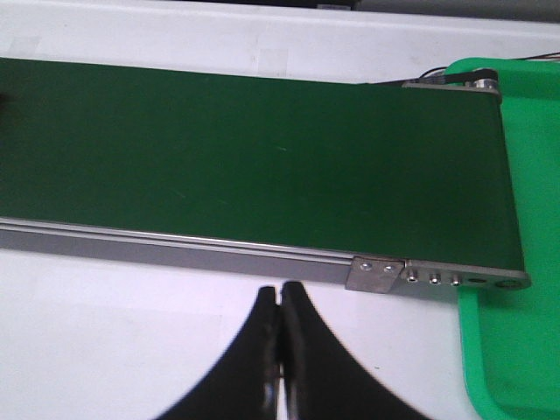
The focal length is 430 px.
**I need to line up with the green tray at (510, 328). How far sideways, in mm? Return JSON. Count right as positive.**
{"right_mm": 171}

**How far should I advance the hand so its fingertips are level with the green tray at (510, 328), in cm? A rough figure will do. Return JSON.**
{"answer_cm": 18}

